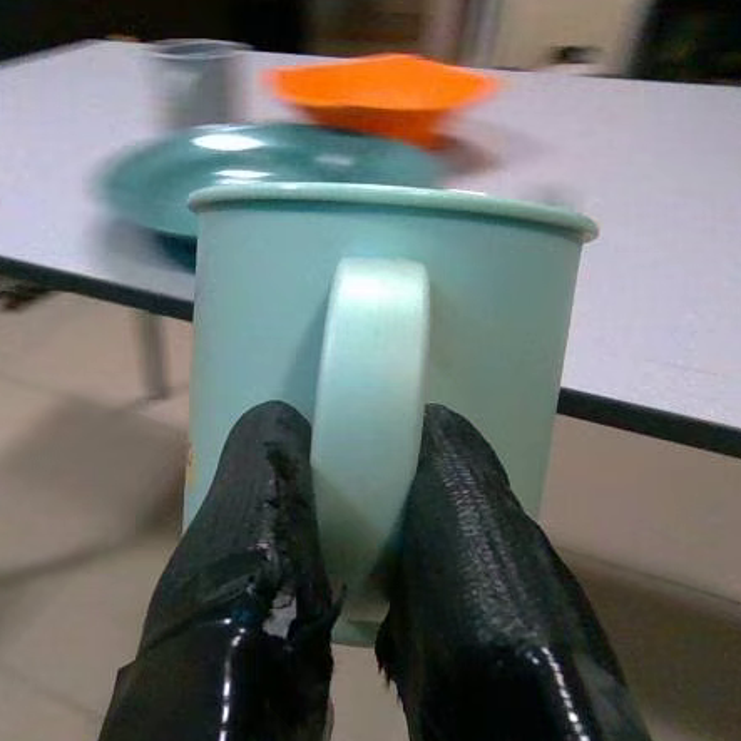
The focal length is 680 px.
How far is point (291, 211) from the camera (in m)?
0.10
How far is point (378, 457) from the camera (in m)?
0.07
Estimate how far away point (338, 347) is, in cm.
7.6
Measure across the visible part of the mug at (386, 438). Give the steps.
True size: about 6.0 cm
Endpoints: (382, 618), (393, 185)
Size in pixels = sqrt((393 - 382)^2 + (618 - 185)^2) = 433 px
